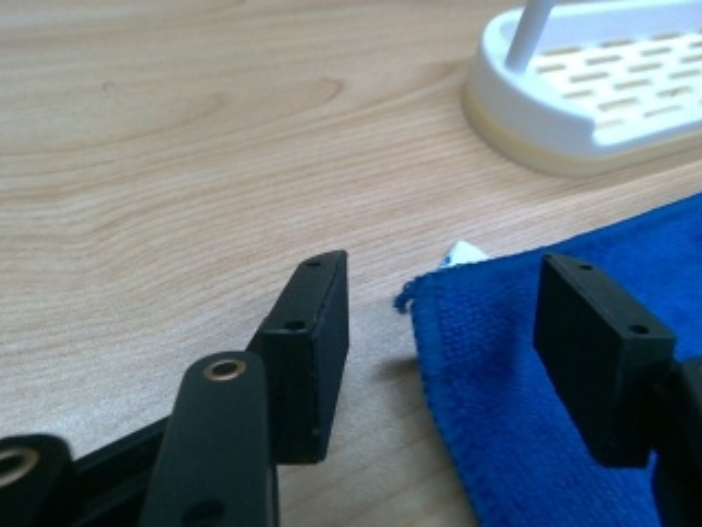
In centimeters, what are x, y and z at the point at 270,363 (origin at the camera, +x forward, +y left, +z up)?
(7.3, 1.2, -1.5)

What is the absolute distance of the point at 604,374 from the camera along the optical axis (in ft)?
0.231

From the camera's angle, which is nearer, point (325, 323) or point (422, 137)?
point (325, 323)

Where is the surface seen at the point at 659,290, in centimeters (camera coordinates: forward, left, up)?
(13.1, -9.0, -0.8)

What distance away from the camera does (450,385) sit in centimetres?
11.4

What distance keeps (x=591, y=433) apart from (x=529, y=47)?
0.389 feet

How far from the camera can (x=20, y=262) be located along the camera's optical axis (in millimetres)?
125

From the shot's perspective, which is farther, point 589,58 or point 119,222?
point 589,58

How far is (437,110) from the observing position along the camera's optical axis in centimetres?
17.5

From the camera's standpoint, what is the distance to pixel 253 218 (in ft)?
0.456

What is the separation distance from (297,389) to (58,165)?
0.112 meters

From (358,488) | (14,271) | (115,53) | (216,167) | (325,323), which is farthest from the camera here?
(115,53)

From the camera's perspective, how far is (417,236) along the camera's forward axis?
14.1 cm

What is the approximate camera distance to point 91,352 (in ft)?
0.372

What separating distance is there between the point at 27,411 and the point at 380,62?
0.159m

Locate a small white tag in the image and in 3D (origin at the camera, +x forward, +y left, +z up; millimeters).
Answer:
[461, 255], at (136, -32, 2)

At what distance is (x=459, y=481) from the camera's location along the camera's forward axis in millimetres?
103

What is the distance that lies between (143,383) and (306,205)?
64mm
